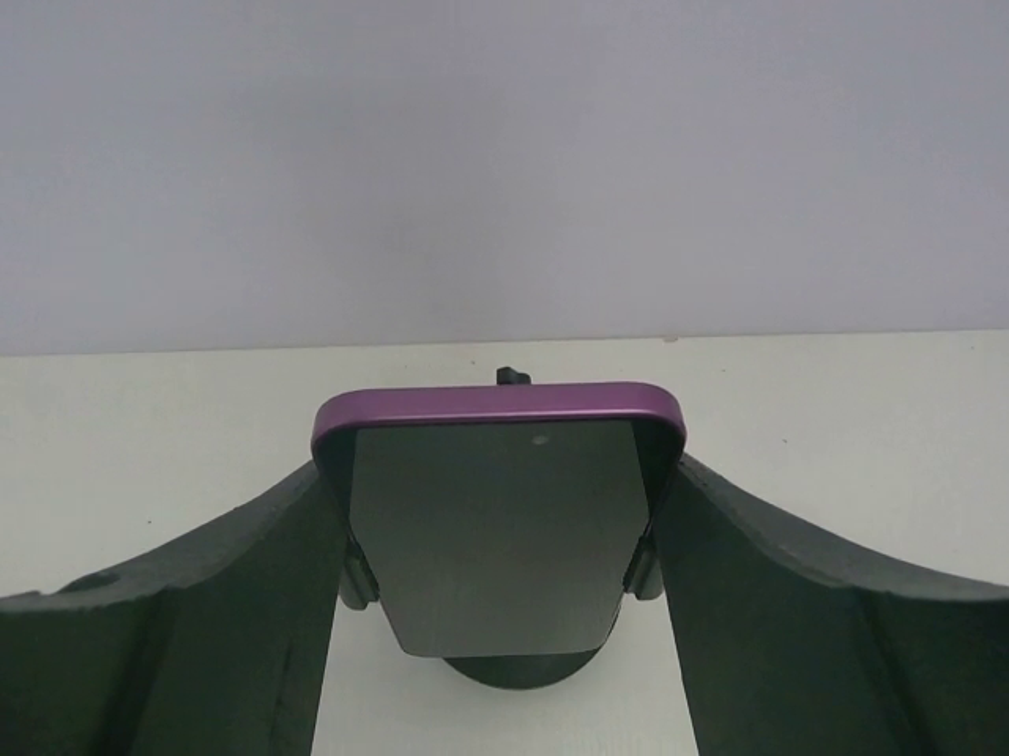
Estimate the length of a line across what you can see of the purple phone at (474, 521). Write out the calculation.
True size ≈ 6.6 cm
Edges: (349, 525), (650, 516)
Size in pixels = √((650 − 349)² + (525 − 516)²) = 301 px
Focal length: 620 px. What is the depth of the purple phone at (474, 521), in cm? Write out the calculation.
Depth = focal length × true size / size in pixels = 620 × 6.6 / 301 = 13.6 cm
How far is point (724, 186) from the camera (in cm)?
31.0
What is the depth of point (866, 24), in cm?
24.2
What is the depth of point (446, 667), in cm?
31.0
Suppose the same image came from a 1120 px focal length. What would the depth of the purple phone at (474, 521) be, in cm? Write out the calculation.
Depth = focal length × true size / size in pixels = 1120 × 6.6 / 301 = 24.6 cm
